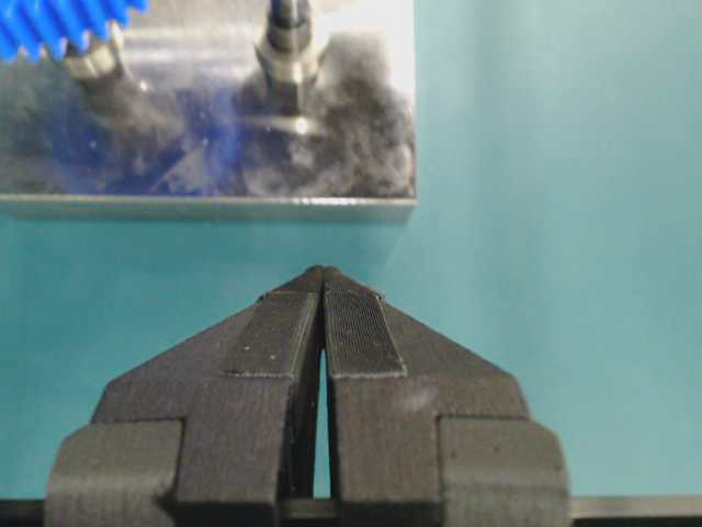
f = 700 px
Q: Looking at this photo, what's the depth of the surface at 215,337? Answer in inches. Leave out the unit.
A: 4.1
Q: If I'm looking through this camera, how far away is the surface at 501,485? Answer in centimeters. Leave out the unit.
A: 7.1
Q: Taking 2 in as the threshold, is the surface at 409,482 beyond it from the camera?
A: yes
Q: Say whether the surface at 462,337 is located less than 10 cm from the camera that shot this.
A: no
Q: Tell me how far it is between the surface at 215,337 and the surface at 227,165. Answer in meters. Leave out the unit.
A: 0.151
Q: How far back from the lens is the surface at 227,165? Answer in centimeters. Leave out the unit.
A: 24.6
